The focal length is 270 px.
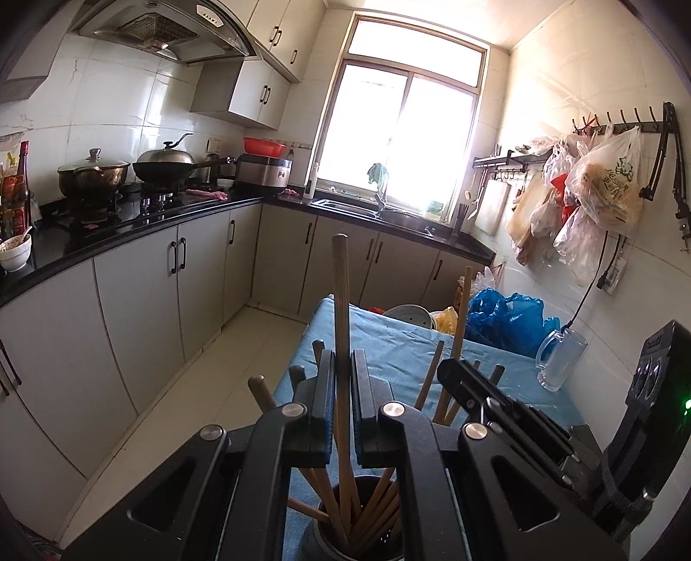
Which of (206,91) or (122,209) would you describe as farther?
(206,91)

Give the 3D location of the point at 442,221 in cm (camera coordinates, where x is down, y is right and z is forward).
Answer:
(-52.7, 77.6, 193.7)

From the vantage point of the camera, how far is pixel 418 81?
1.57m

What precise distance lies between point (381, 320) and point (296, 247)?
1092 millimetres

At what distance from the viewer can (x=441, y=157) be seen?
1.78 metres

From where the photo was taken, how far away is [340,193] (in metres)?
1.98

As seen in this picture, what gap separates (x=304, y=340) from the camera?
47.6 centimetres

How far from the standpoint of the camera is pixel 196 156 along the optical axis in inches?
54.55

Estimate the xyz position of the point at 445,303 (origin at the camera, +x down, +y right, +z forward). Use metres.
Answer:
(0.089, 0.630, 1.557)

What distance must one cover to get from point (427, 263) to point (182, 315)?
1.32m

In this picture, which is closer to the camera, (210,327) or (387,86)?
(210,327)

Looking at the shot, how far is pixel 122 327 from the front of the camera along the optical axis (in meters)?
0.64

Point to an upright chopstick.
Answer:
(340, 311)

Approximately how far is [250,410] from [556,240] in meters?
1.37

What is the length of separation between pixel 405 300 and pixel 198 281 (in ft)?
3.83

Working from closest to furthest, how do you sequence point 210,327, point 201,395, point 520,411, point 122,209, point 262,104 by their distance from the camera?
point 520,411 < point 122,209 < point 201,395 < point 210,327 < point 262,104

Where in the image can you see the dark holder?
(346,535)

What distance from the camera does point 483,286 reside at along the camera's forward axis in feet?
4.01

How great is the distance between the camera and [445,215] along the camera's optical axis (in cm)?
191.9
